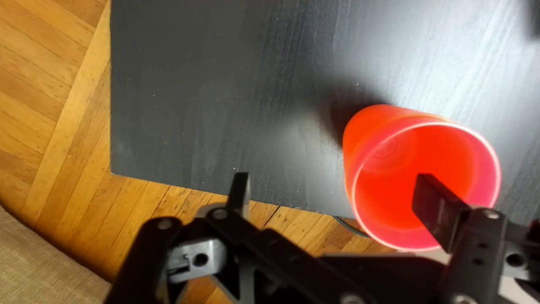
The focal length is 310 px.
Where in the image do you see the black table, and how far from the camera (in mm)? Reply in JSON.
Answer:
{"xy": [203, 97], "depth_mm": 261}

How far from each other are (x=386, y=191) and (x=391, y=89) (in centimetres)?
8.2

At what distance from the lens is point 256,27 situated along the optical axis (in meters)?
0.240

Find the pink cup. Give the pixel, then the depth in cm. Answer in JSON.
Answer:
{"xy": [388, 177], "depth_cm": 25.4}

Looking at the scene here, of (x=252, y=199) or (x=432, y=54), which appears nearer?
(x=432, y=54)

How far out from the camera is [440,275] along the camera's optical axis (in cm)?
8.5

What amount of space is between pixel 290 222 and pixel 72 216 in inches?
24.06

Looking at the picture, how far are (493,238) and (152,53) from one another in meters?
0.252

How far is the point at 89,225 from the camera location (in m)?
0.875

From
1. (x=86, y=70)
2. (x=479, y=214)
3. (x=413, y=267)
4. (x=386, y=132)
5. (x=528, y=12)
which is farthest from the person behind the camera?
(x=86, y=70)

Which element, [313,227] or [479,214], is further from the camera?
[313,227]

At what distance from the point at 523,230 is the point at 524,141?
0.188 m

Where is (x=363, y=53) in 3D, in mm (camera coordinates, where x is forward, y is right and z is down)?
(241, 71, -78)

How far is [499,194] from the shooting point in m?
0.274

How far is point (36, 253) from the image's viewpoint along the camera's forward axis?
2.572ft

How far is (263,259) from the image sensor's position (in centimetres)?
8.5

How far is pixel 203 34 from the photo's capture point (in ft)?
0.801

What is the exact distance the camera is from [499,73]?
24.0cm

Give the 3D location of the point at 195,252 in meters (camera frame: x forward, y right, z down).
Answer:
(0.112, -0.028, 0.036)
